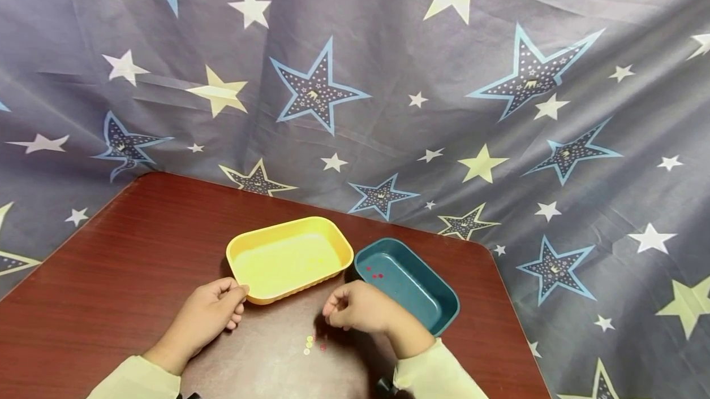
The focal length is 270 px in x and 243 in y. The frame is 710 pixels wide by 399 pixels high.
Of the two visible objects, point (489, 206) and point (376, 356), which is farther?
point (489, 206)

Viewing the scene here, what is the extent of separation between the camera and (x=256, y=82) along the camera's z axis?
0.539m

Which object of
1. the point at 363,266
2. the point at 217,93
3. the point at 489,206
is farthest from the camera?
the point at 489,206

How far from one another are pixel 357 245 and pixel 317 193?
194 millimetres

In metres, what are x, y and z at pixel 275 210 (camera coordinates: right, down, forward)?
(-0.218, 0.033, 0.757)

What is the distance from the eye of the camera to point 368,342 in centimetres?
57.3

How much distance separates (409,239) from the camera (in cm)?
78.9

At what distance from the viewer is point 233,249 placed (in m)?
0.546

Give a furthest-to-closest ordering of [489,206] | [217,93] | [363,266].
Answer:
[489,206] → [363,266] → [217,93]

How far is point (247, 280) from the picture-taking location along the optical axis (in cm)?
57.6

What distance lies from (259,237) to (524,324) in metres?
0.688

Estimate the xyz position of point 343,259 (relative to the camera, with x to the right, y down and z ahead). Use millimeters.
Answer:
(-25, 153, 632)

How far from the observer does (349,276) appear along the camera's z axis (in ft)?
2.126

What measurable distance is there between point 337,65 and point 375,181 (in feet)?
1.042

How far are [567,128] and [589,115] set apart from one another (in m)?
0.041

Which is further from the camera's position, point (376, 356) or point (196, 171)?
point (196, 171)

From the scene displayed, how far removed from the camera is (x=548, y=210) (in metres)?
0.714

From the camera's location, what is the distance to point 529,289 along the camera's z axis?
692 mm

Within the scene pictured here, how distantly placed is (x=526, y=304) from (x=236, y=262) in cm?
71.1

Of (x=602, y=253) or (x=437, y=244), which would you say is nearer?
(x=602, y=253)

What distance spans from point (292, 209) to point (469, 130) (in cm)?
50.9

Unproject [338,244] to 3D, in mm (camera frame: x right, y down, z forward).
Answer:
(-37, 114, 631)

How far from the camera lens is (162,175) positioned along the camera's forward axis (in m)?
0.707
